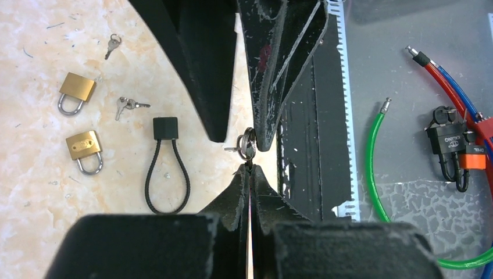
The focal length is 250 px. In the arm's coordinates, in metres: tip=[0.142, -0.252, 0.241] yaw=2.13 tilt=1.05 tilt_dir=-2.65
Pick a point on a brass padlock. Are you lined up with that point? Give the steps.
Brass padlock: at (82, 143)
Spot straight below the gripper: (231, 179)
Offset right in the image ≈ -0.202 m
Offset up in the image ≈ 0.044 m
Image right, in the arm's axes = (cos(yaw), sin(yaw)) = (cos(2.13), sin(2.13)) = (-0.531, 0.848)
Image up, in the arm's axes = (-sin(yaw), cos(yaw)) = (-0.848, -0.531)
Move = offset right * image right + offset up * image up = -0.202 * (-0.531, 0.848) + 0.044 * (-0.848, -0.531) = (0.070, -0.195) m
New position = tip + move = (0.142, -0.252) + (0.070, -0.195) = (0.212, -0.447) m
Distance to move = sqrt(0.070^2 + (-0.195)^2) = 0.207 m
Lined up (within 0.02 m)? 0.207 >= 0.02, so no
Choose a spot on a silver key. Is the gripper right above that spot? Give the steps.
Silver key: at (115, 40)
Spot straight below the gripper: (231, 179)
Offset right in the image ≈ -0.180 m
Offset up in the image ≈ 0.204 m
Image right, in the arm's axes = (cos(yaw), sin(yaw)) = (cos(2.13), sin(2.13)) = (-0.531, 0.848)
Image up, in the arm's axes = (-sin(yaw), cos(yaw)) = (-0.848, -0.531)
Move = offset right * image right + offset up * image up = -0.180 * (-0.531, 0.848) + 0.204 * (-0.848, -0.531) = (-0.077, -0.261) m
New position = tip + move = (0.142, -0.252) + (-0.077, -0.261) = (0.065, -0.513) m
Distance to move = sqrt((-0.077)^2 + (-0.261)^2) = 0.272 m
Lined up (within 0.02 m)? 0.272 >= 0.02, so no
